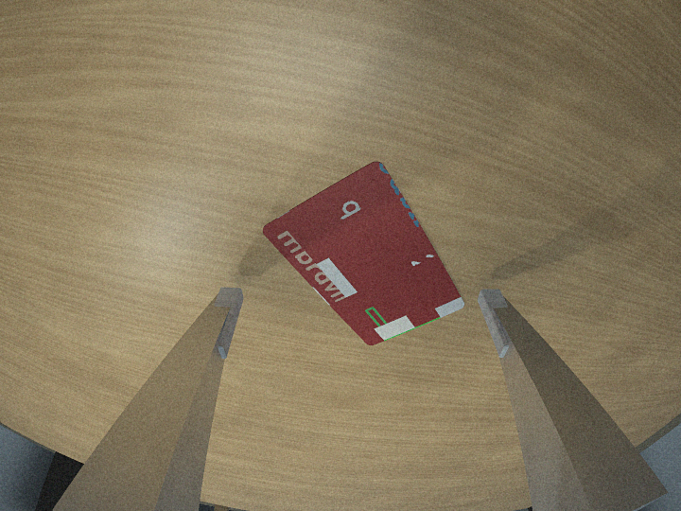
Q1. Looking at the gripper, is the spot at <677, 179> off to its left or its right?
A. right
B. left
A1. A

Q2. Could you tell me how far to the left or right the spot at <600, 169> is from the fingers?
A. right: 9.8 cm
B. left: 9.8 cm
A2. A

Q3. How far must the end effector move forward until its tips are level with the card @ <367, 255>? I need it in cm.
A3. 0.7 cm

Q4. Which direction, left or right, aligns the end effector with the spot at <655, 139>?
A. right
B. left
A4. A

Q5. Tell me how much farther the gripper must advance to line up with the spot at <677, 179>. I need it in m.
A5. 0.005 m

